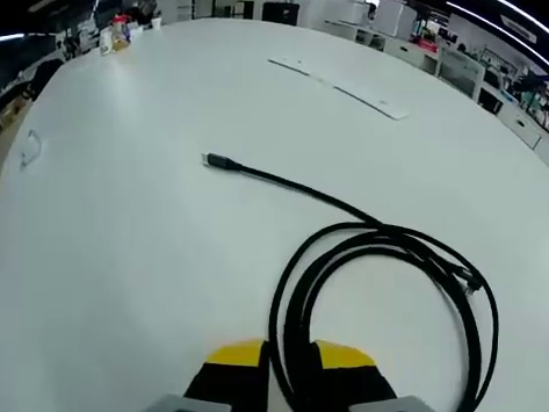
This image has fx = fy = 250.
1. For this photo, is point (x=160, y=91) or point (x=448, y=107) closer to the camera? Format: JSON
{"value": "point (x=160, y=91)"}
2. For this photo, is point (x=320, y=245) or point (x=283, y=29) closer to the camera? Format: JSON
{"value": "point (x=320, y=245)"}
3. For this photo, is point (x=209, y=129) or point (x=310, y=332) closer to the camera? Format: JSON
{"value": "point (x=310, y=332)"}
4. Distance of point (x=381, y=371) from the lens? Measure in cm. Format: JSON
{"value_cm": 10.8}
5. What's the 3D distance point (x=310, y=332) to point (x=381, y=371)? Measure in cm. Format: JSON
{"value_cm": 5.1}
